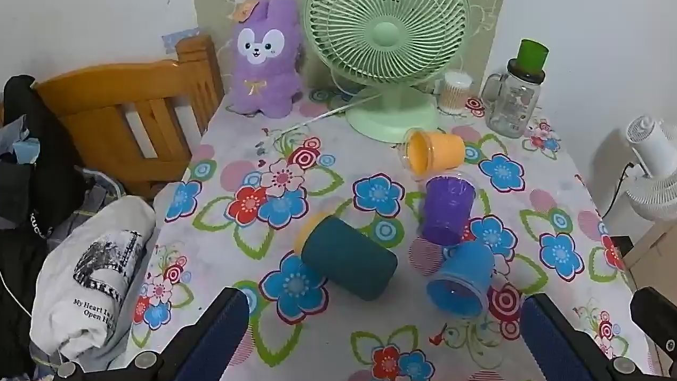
Who is nearer to the camera, the orange cup near <427, 153> or the green fan near <386, 13>?
(A) the green fan (B) the orange cup
-> A
quick check: the purple plush rabbit near <265, 80> or the blue cup near <454, 276> closer to cam?
(A) the purple plush rabbit (B) the blue cup
-> B
Determine the length of the blue cup near <454, 276>.
(A) 13.9 cm (B) 5.8 cm (C) 3.8 cm (D) 9.0 cm
-> D
Q: distance between the orange cup near <427, 153> and the purple plush rabbit near <265, 80>?
(A) 31.3 cm (B) 15.4 cm (C) 21.9 cm
-> A
